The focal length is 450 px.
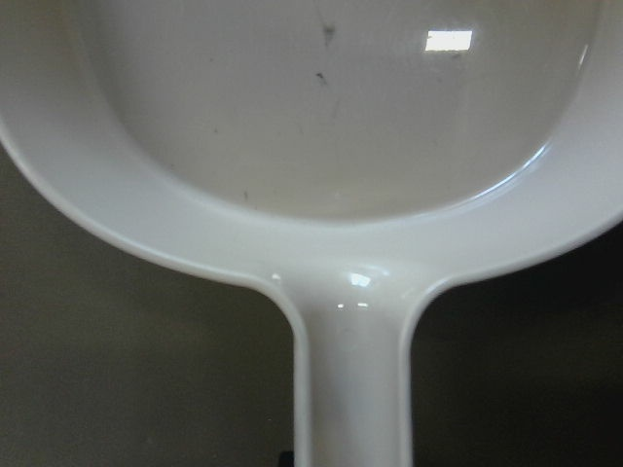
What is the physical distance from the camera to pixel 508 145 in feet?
0.565

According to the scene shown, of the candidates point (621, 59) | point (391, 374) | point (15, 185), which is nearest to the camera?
point (391, 374)

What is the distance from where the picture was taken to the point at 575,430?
0.198 m

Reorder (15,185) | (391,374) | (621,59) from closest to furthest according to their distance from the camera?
(391,374) < (621,59) < (15,185)

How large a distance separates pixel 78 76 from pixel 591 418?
0.252 metres

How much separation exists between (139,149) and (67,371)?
10.4 centimetres

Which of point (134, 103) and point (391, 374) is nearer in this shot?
point (391, 374)

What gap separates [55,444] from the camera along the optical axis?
20.2cm

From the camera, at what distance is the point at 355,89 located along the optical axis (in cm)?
17.1

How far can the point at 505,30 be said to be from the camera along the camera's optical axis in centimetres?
16.9

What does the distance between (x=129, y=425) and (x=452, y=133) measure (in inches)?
7.25

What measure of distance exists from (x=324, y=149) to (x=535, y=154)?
0.080 metres

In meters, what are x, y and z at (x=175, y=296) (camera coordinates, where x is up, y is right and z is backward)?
(-0.026, -0.058, -0.193)

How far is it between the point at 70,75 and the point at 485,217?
15.8 cm

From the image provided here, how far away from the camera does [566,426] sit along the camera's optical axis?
19.8cm

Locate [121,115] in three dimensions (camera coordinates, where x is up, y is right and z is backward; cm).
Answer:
(4.6, -7.3, -17.3)

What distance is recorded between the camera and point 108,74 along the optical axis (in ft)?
0.563

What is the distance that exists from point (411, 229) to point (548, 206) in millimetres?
46

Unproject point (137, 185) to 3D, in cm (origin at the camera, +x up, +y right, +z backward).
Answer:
(1.8, -6.3, -16.3)

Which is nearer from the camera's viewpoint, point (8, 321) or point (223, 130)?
point (223, 130)

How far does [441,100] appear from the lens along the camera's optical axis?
0.561 feet

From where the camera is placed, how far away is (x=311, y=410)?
12.0 cm

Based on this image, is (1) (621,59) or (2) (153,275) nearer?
(1) (621,59)
